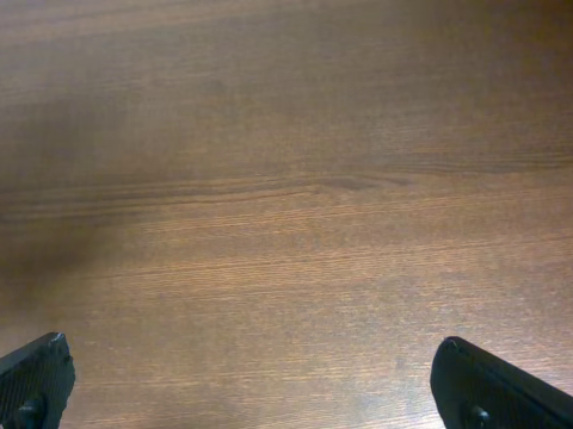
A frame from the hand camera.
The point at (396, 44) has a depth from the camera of 0.504m.
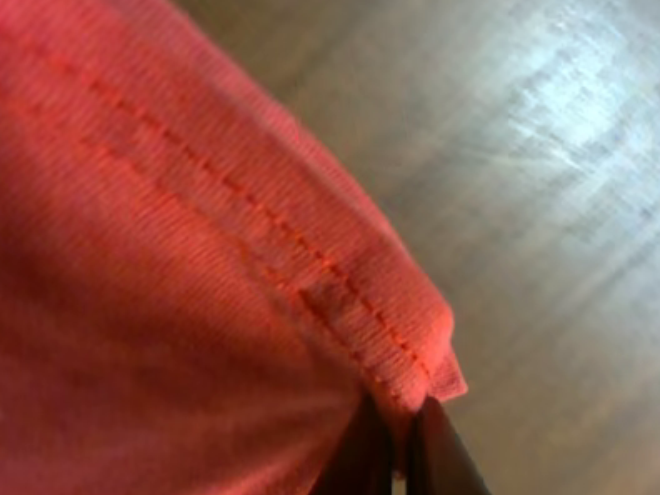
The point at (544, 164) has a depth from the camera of 0.090m.
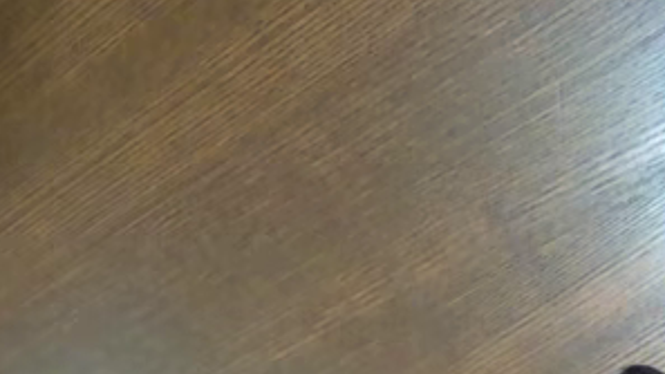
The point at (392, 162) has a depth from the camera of 0.277m.
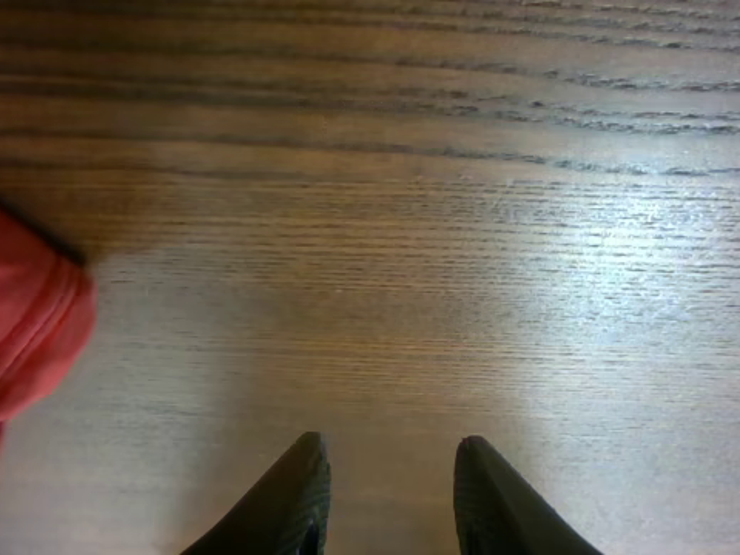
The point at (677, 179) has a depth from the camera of 0.118m.
